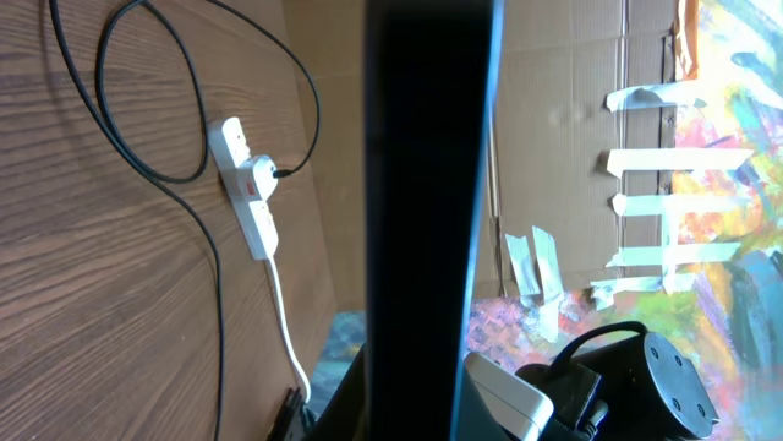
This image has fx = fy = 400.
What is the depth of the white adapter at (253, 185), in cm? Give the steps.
Real size ~ 6.3 cm
Edge pixels: (229, 195), (275, 177)
Size in the image = sqrt((275 - 229)**2 + (195 - 177)**2) = 49 px
Depth = focal length * real size / size in the image = 400 * 6.3 / 49 = 51.4 cm
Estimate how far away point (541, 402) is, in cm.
17.4
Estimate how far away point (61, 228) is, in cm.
28.0
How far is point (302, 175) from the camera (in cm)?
89.1
